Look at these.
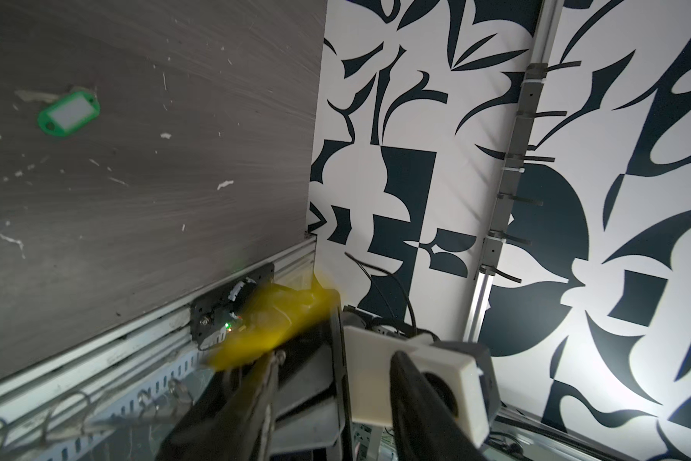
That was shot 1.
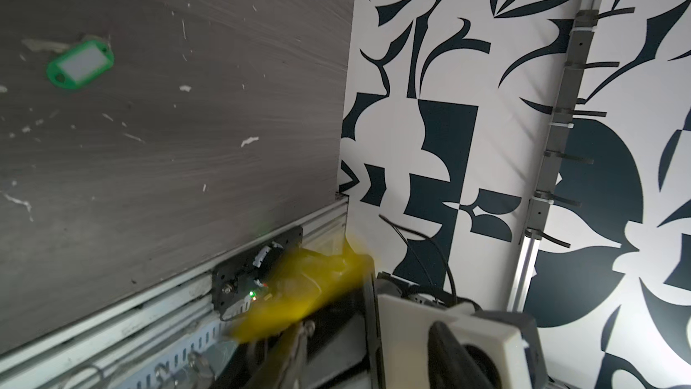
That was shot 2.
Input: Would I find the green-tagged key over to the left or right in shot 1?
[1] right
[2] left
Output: [2]
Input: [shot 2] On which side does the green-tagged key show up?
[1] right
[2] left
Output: [2]
